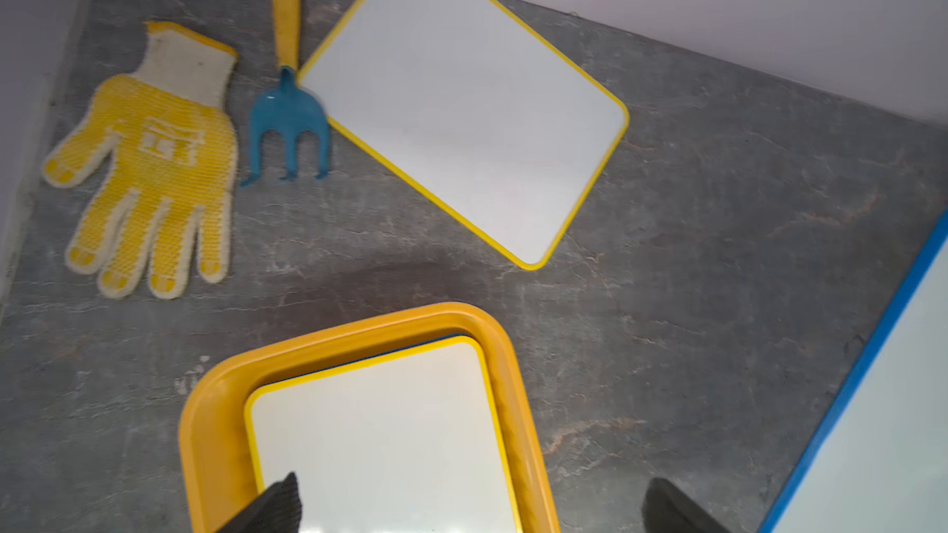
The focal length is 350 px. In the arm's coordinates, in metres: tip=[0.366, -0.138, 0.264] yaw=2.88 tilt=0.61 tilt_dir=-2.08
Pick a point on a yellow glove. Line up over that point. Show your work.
Yellow glove: pixel (146, 168)
Spot straight below the gripper: (416, 393)
Offset right in the picture ≈ -0.244 m
Offset up in the picture ≈ 0.191 m
Picture right, in the arm's axes = (cos(yaw), sin(yaw)) = (cos(2.88), sin(2.88)) = (-0.966, 0.259)
Picture up, in the arm's axes = (-sin(yaw), cos(yaw)) = (-0.259, -0.966)
Move = offset right × picture right + offset up × picture up = -0.244 × (-0.966, 0.259) + 0.191 × (-0.259, -0.966) = (0.186, -0.248) m
New position = tip + move = (0.366, -0.138) + (0.186, -0.248) = (0.552, -0.386) m
Length of the move = √(0.186² + (-0.248)²) = 0.310 m
Lined up already (within 0.02 m)? 0.310 ≥ 0.02, so no
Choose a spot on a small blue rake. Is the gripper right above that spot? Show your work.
Small blue rake: pixel (289, 123)
Spot straight below the gripper: (416, 393)
Offset right in the picture ≈ -0.124 m
Offset up in the picture ≈ 0.241 m
Picture right, in the arm's axes = (cos(yaw), sin(yaw)) = (cos(2.88), sin(2.88)) = (-0.966, 0.259)
Picture up, in the arm's axes = (-sin(yaw), cos(yaw)) = (-0.259, -0.966)
Move = offset right × picture right + offset up × picture up = -0.124 × (-0.966, 0.259) + 0.241 × (-0.259, -0.966) = (0.057, -0.265) m
New position = tip + move = (0.366, -0.138) + (0.057, -0.265) = (0.423, -0.403) m
Length of the move = √(0.057² + (-0.265)²) = 0.271 m
Lined up (within 0.02 m)? 0.271 ≥ 0.02, so no
